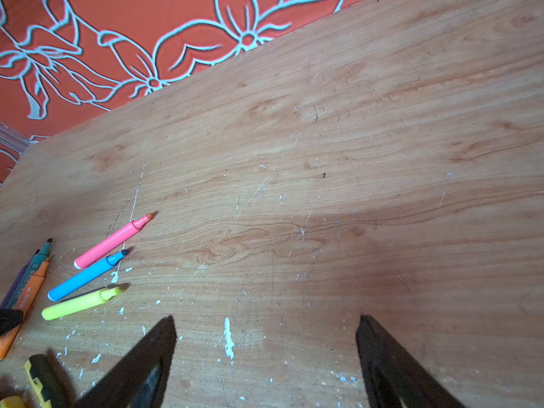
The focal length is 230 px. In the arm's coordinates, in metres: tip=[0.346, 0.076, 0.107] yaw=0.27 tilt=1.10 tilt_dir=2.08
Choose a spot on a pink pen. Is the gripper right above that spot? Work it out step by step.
Pink pen: pixel (128, 231)
Where the gripper would land: (316, 339)
Error right in the image ≈ -0.224 m
Error up in the image ≈ 0.116 m
Image right, in the arm's axes = (cos(yaw), sin(yaw)) = (cos(0.27), sin(0.27)) = (0.964, 0.267)
Image up, in the arm's axes = (-sin(yaw), cos(yaw)) = (-0.267, 0.964)
Move = error right * image right + error up * image up = -0.224 * (0.964, 0.267) + 0.116 * (-0.267, 0.964) = (-0.247, 0.052) m
Goal = tip + move = (0.346, 0.076) + (-0.247, 0.052) = (0.099, 0.128) m
Length of the move = sqrt((-0.247)^2 + 0.052^2) = 0.252 m
Lined up (within 0.02 m)? 0.252 >= 0.02, so no
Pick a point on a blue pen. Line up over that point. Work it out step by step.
Blue pen: pixel (107, 262)
Where the gripper would land: (316, 339)
Error right in the image ≈ -0.242 m
Error up in the image ≈ 0.082 m
Image right, in the arm's axes = (cos(yaw), sin(yaw)) = (cos(0.27), sin(0.27)) = (0.964, 0.267)
Image up, in the arm's axes = (-sin(yaw), cos(yaw)) = (-0.267, 0.964)
Move = error right * image right + error up * image up = -0.242 * (0.964, 0.267) + 0.082 * (-0.267, 0.964) = (-0.255, 0.014) m
Goal = tip + move = (0.346, 0.076) + (-0.255, 0.014) = (0.091, 0.090) m
Length of the move = sqrt((-0.255)^2 + 0.014^2) = 0.255 m
Lined up before the move (within 0.02 m)? 0.255 >= 0.02, so no
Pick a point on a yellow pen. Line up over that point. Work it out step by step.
Yellow pen: pixel (94, 299)
Where the gripper would land: (316, 339)
Error right in the image ≈ -0.244 m
Error up in the image ≈ 0.042 m
Image right, in the arm's axes = (cos(yaw), sin(yaw)) = (cos(0.27), sin(0.27)) = (0.964, 0.267)
Image up, in the arm's axes = (-sin(yaw), cos(yaw)) = (-0.267, 0.964)
Move = error right * image right + error up * image up = -0.244 * (0.964, 0.267) + 0.042 * (-0.267, 0.964) = (-0.246, -0.025) m
Goal = tip + move = (0.346, 0.076) + (-0.246, -0.025) = (0.100, 0.051) m
Length of the move = sqrt((-0.246)^2 + (-0.025)^2) = 0.247 m
Lined up before the move (within 0.02 m)? 0.247 >= 0.02, so no
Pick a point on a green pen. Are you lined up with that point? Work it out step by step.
Green pen: pixel (44, 252)
Where the gripper would land: (316, 339)
Error right in the image ≈ -0.403 m
Error up in the image ≈ 0.117 m
Image right, in the arm's axes = (cos(yaw), sin(yaw)) = (cos(0.27), sin(0.27)) = (0.964, 0.267)
Image up, in the arm's axes = (-sin(yaw), cos(yaw)) = (-0.267, 0.964)
Move = error right * image right + error up * image up = -0.403 * (0.964, 0.267) + 0.117 * (-0.267, 0.964) = (-0.420, 0.005) m
Goal = tip + move = (0.346, 0.076) + (-0.420, 0.005) = (-0.074, 0.081) m
Length of the move = sqrt((-0.420)^2 + 0.005^2) = 0.420 m
Lined up (within 0.02 m)? 0.420 >= 0.02, so no
